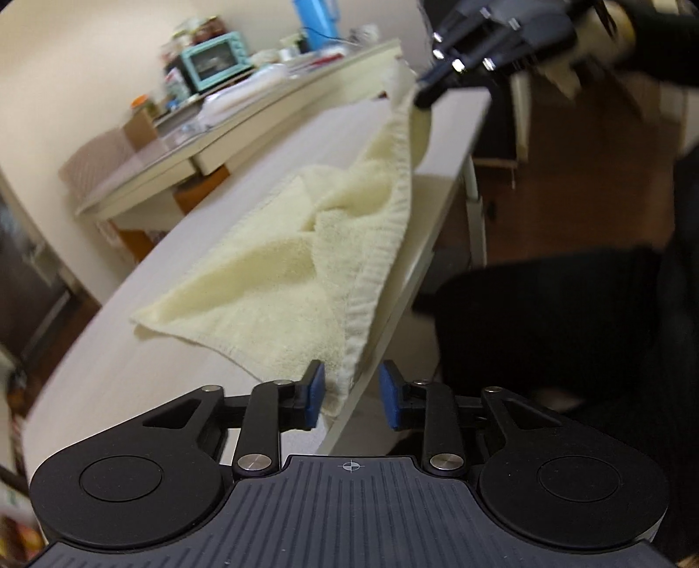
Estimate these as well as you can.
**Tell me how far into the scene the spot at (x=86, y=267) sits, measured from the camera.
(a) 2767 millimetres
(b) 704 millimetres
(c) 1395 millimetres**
c

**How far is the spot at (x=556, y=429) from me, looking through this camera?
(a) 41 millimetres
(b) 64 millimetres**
b

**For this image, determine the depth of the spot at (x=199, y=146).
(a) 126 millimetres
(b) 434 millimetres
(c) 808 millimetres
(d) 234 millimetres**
b

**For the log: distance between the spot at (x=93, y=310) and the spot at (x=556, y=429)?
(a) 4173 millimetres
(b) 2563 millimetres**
b

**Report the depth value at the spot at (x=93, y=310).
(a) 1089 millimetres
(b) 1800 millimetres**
b

